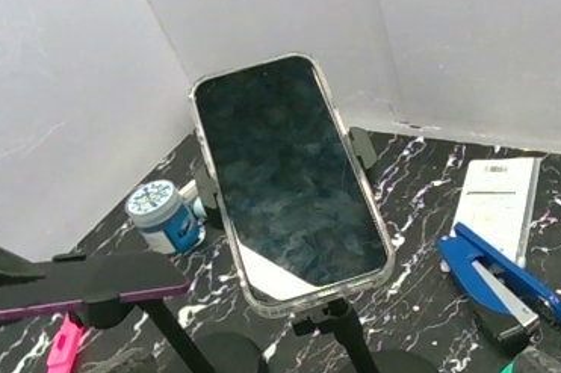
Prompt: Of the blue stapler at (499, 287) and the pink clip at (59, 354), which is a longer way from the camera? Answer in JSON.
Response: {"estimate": "pink clip"}

